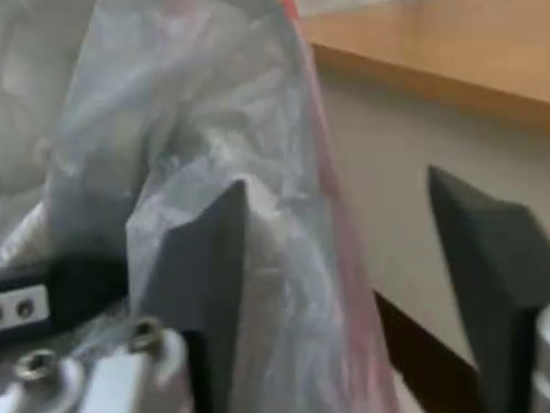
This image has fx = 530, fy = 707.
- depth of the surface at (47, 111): 0.486 m.
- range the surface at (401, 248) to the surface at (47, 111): 0.325 m.
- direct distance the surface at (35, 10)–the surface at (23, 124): 0.086 m.
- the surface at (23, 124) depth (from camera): 0.490 m.
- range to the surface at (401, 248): 0.436 m.
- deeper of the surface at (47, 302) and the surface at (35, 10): The surface at (35, 10).
